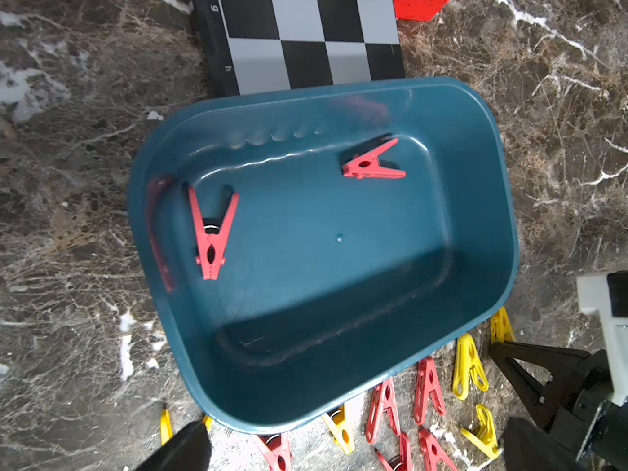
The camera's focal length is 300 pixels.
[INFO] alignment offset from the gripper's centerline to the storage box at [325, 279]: left by 2 cm, down by 3 cm
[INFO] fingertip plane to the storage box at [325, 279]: 14 cm
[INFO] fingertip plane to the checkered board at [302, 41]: 18 cm
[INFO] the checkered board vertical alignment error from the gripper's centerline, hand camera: up by 12 cm
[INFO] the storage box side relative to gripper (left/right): left
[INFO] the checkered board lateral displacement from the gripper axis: left by 3 cm
